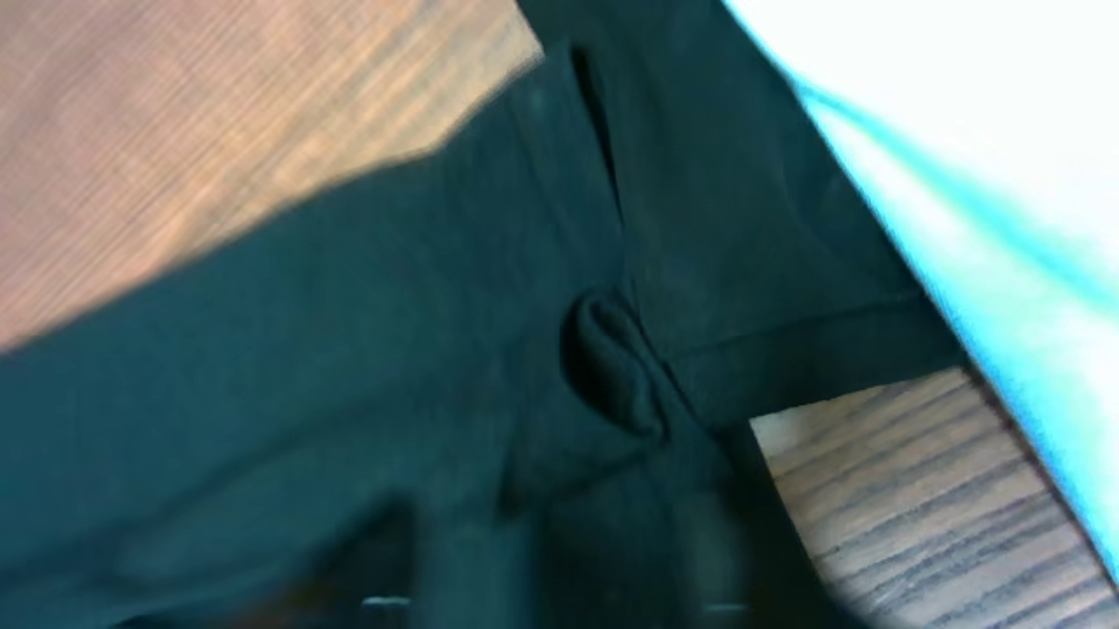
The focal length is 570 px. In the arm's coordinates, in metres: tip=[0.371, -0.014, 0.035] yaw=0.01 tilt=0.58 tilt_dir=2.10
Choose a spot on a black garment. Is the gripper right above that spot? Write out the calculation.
Black garment: pixel (464, 367)
Where the gripper would land: (611, 468)
Gap right in the image ≈ -0.041 m
Gap up in the image ≈ 0.023 m
Image right, in the arm's axes = (cos(yaw), sin(yaw)) = (cos(0.01), sin(0.01)) = (1.000, 0.010)
Image up, in the arm's axes = (-sin(yaw), cos(yaw)) = (-0.010, 1.000)
Move = gap right × image right + gap up × image up = -0.041 × (1.000, 0.010) + 0.023 × (-0.010, 1.000) = (-0.041, 0.023) m
Target = tip + move = (0.371, -0.014) + (-0.041, 0.023) = (0.330, 0.009) m
Length of the move = √((-0.041)² + 0.023²) = 0.047 m
Lined up (within 0.02 m)? 0.047 ≥ 0.02, so no
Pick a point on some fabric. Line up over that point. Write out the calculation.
Fabric: pixel (969, 130)
Where the gripper would land: (611, 468)
Gap right in the image ≈ 0.074 m
Gap up in the image ≈ 0.071 m
Image right, in the arm's axes = (cos(yaw), sin(yaw)) = (cos(0.01), sin(0.01)) = (1.000, 0.010)
Image up, in the arm's axes = (-sin(yaw), cos(yaw)) = (-0.010, 1.000)
Move = gap right × image right + gap up × image up = 0.074 × (1.000, 0.010) + 0.071 × (-0.010, 1.000) = (0.073, 0.072) m
Target = tip + move = (0.371, -0.014) + (0.073, 0.072) = (0.444, 0.058) m
Length of the move = √(0.073² + 0.072²) = 0.103 m
Lined up before the move (within 0.02 m)? 0.103 ≥ 0.02, so no
